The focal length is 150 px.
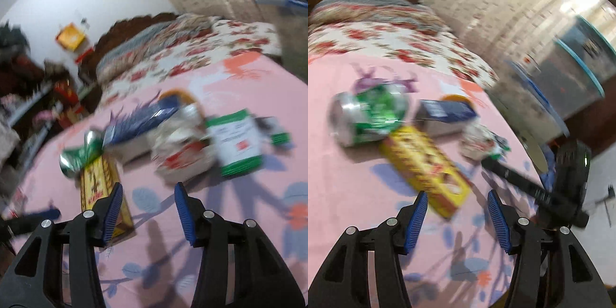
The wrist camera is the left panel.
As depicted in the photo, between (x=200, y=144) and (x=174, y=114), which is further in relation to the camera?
(x=174, y=114)

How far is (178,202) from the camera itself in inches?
4.02

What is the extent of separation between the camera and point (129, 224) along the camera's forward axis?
5.80 inches

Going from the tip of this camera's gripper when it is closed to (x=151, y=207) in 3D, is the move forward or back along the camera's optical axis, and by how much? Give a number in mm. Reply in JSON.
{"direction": "forward", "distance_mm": 24}

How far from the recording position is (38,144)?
1.095 meters

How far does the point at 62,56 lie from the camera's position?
1.573m

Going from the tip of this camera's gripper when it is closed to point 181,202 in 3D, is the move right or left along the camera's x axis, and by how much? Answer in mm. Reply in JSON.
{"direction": "right", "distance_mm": 23}

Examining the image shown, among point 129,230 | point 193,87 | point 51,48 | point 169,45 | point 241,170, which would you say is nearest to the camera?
point 241,170

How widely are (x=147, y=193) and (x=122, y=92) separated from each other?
0.730m

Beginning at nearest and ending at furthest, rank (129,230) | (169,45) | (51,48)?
(129,230) → (169,45) → (51,48)

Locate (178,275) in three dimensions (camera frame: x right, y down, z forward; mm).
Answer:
(23, 106, 95)

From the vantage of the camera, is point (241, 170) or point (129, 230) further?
point (129, 230)

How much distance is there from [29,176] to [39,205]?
0.369 m

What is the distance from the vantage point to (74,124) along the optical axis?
153.9cm

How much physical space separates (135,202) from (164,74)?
0.645 metres

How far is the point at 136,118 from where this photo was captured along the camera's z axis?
19.0 cm

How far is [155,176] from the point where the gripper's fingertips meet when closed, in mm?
51

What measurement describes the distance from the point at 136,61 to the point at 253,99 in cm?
128.5

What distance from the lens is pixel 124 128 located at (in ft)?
0.614

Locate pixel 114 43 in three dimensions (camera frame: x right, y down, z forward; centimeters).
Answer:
(-56.2, -162.5, 164.8)

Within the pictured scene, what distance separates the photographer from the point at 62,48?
1481 millimetres

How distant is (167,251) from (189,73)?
0.410 m

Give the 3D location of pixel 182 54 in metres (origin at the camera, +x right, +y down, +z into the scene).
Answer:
(0.187, -0.633, 0.770)

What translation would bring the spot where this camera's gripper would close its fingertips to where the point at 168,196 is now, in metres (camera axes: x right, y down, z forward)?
(0.020, 0.011, 0.024)

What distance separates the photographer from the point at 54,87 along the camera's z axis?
5.084 feet

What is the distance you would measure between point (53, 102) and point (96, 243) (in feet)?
7.510

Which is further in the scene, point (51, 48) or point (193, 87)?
point (51, 48)
